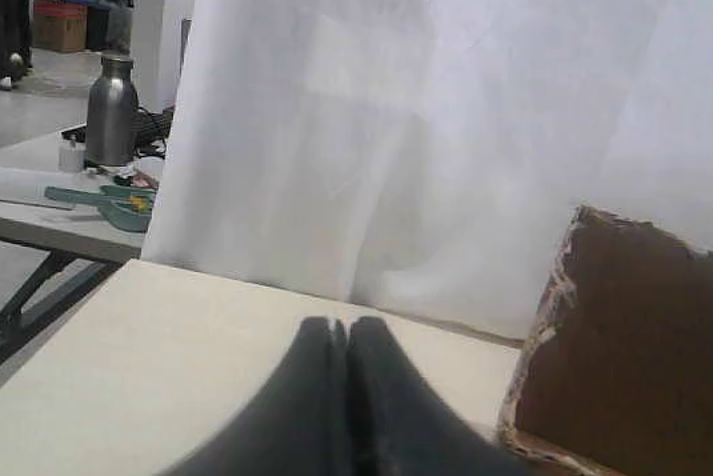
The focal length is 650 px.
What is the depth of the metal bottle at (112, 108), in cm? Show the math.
Real size ≈ 15.5 cm
Endpoints: (107, 166), (117, 55)
Size in the image = √((117 − 107)² + (166 − 55)²) = 111 px
Depth = focal length × real size ÷ size in the image = 650 × 15.5 ÷ 111 = 90.8 cm
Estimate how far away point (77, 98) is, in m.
3.832
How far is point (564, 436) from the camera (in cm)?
51.7
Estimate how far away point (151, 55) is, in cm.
247.9
